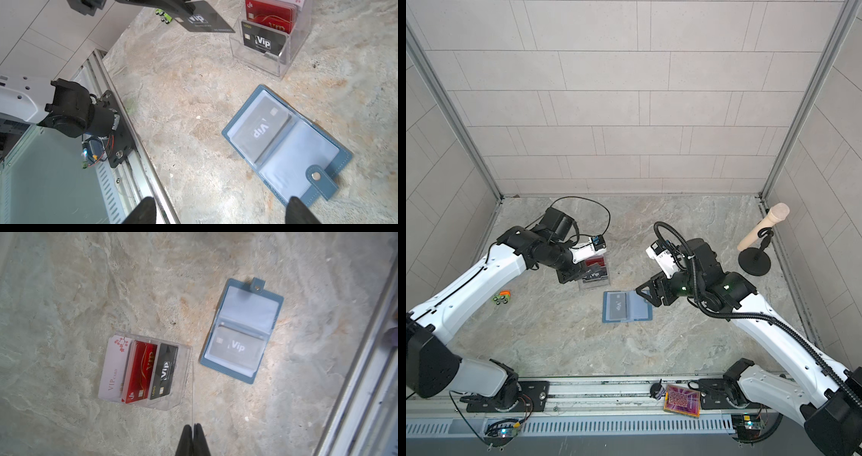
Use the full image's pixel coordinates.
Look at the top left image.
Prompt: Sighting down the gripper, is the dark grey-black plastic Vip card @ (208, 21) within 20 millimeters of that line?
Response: nope

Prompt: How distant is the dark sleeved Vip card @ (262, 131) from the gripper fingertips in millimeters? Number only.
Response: 221

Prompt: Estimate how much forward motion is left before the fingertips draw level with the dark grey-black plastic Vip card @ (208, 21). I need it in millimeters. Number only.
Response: 172

